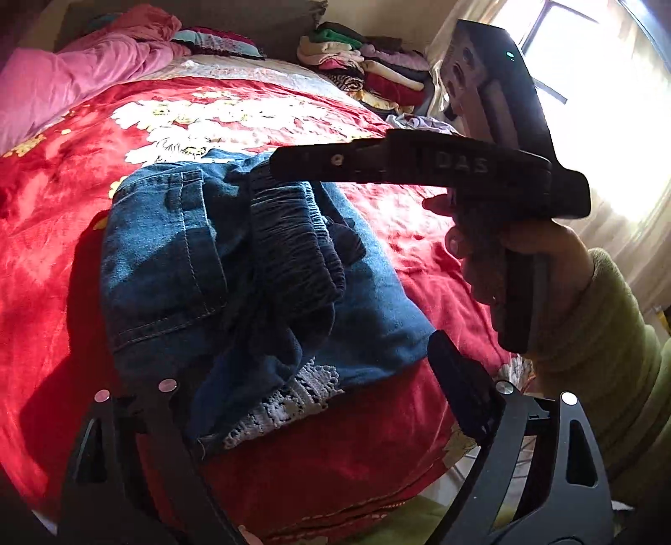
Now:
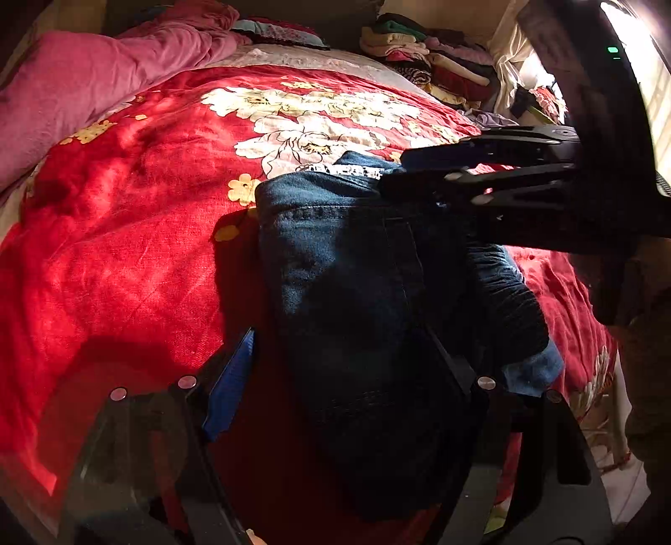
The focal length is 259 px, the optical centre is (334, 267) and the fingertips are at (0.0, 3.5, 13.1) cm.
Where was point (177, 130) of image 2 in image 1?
[86, 143]
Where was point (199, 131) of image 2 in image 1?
[102, 143]
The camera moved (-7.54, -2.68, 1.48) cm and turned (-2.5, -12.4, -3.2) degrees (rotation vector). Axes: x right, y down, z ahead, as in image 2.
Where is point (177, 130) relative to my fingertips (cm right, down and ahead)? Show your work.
Match in image 1: (86, 143)
Lens distortion: too large to triangulate
Estimated depth ≈ 19.3 cm
Right of the camera ≈ -15.5 cm
Down from the camera ≈ -13.5 cm
Offset = (right, down, depth) − fingertips = (-15.5, -13.5, 19.3) − (0.0, 3.5, 13.1) = (-15.5, -17.0, 6.2) cm
Is that point where the fingertips would close? no
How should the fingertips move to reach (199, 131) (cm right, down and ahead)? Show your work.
Match in image 1: (102, 143)
Lens distortion: too large to triangulate
Estimated depth ≈ 20.1 cm
Right of the camera ≈ -13.2 cm
Down from the camera ≈ -13.3 cm
Offset = (right, down, depth) − fingertips = (-13.2, -13.3, 20.1) − (0.0, 3.5, 13.1) = (-13.2, -16.8, 7.0) cm
Is that point where the fingertips would close? no
